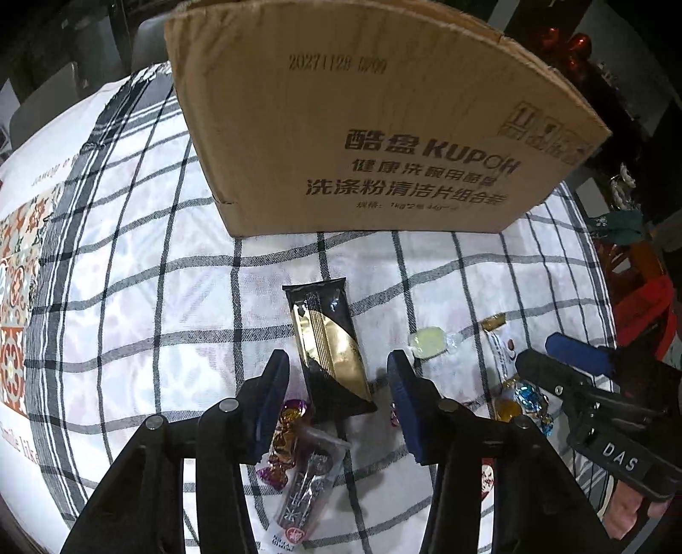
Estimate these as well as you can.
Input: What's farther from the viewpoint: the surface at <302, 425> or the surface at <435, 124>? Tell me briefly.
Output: The surface at <302, 425>, I'd say.
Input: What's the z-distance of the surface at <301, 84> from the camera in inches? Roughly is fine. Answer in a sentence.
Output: The depth is 3in.
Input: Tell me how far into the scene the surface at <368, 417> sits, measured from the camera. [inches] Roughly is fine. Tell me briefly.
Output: Roughly 6in.
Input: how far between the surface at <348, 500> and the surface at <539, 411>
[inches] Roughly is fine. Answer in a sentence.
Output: I get 7in.
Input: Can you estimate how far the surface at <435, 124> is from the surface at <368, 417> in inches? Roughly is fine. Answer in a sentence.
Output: That's roughly 7in.
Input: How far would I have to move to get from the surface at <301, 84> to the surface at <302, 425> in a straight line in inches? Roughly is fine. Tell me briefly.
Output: Approximately 7in.
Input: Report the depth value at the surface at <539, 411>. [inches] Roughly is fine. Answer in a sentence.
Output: I'd say 6in.
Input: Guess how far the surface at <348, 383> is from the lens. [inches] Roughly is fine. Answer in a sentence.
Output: It's 6in away.
